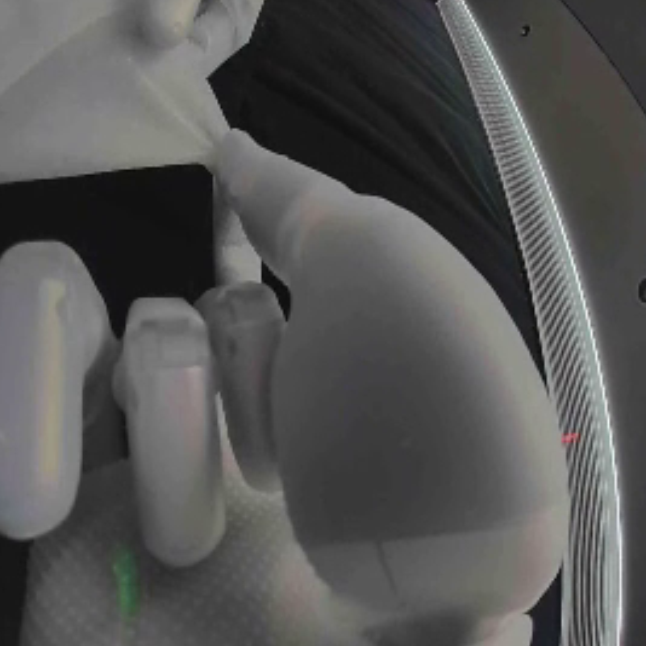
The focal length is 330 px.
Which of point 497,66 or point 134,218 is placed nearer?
point 134,218

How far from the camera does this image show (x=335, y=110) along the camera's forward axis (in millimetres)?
919

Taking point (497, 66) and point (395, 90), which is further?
point (497, 66)

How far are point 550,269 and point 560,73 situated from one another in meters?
0.870

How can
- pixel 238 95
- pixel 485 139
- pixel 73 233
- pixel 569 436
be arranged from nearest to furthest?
1. pixel 73 233
2. pixel 238 95
3. pixel 569 436
4. pixel 485 139

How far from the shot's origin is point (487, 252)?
123.2cm

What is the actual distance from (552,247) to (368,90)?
99.5 cm

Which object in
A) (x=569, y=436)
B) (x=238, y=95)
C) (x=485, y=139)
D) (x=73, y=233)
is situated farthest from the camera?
(x=485, y=139)

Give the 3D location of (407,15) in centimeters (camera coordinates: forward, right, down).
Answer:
(161.4, 56.2, -150.9)

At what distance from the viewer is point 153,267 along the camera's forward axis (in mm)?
513

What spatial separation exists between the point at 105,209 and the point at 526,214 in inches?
66.24

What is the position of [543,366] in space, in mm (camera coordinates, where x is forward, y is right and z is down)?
(1195, 918, 169)

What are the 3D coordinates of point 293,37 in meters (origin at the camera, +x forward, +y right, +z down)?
(0.913, -0.089, -0.765)

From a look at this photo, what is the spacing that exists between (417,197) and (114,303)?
93.5cm

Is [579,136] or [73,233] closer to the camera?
[73,233]

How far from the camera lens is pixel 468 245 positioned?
1150 mm

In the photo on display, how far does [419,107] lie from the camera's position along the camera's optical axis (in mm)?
1257

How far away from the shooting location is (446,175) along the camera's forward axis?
120.8cm

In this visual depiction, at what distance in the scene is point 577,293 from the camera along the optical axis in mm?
1146

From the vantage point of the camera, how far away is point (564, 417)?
1.089m

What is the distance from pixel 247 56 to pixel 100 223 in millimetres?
589

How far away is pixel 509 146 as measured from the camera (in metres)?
1.511

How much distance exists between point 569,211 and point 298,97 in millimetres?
1274
